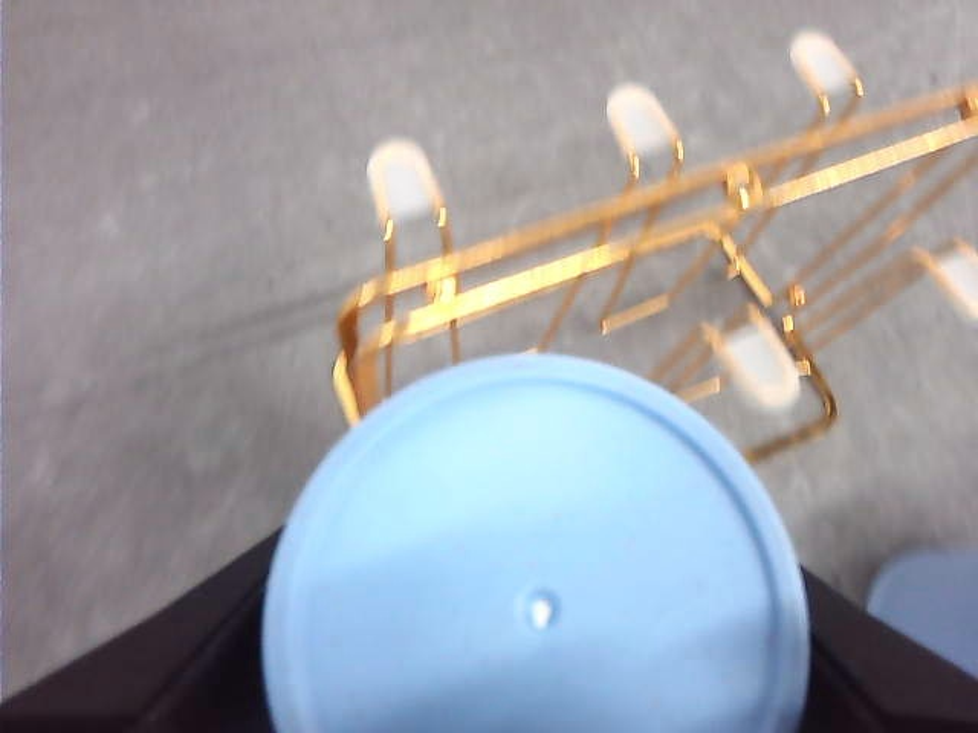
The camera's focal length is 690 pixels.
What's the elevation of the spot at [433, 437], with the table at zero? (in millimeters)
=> 249 millimeters
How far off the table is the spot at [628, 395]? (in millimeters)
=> 251 millimeters
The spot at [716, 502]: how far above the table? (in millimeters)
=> 250 millimeters
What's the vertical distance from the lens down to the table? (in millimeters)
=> 326 millimeters
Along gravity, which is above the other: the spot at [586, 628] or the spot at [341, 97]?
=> the spot at [586, 628]
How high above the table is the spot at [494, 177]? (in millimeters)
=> 0 millimeters
